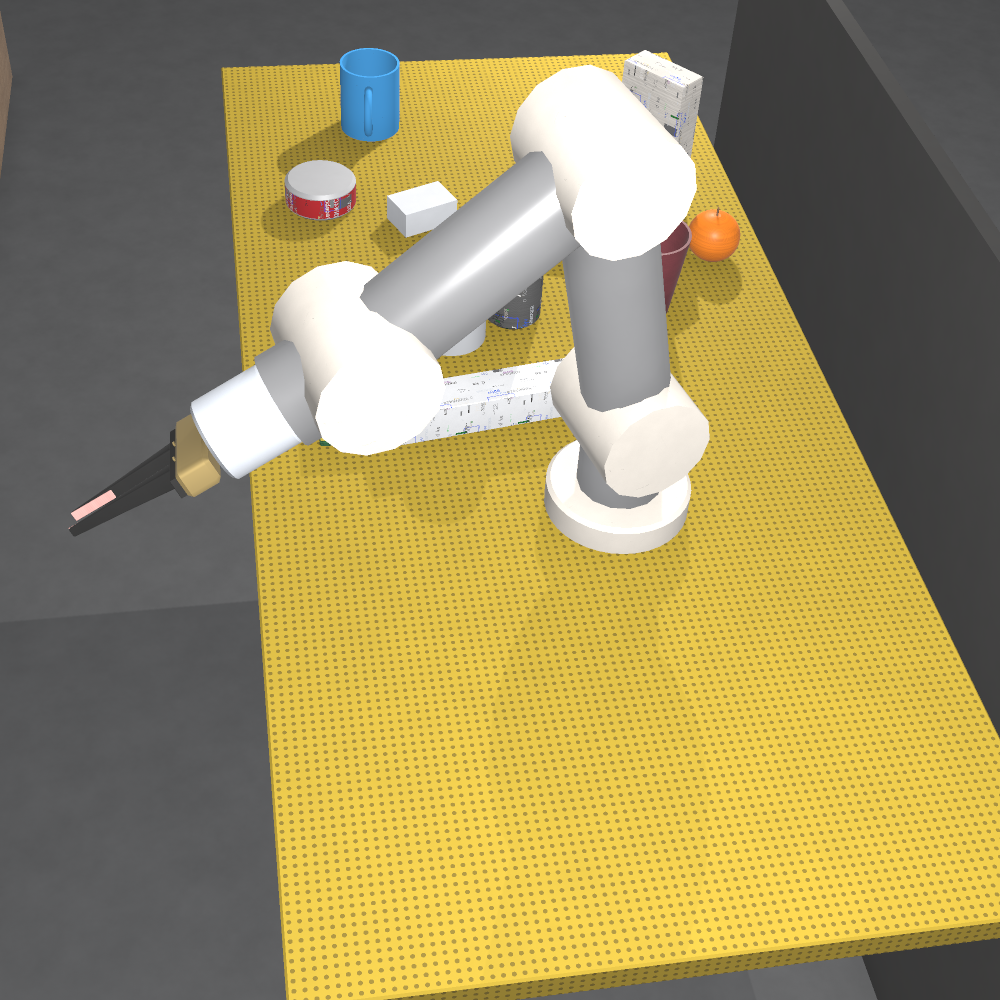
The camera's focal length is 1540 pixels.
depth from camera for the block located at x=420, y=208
1.81 metres
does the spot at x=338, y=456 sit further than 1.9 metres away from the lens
no
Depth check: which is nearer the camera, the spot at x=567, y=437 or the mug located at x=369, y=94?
the spot at x=567, y=437
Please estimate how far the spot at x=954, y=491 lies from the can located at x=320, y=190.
0.80 metres
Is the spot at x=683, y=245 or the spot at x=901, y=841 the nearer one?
the spot at x=901, y=841
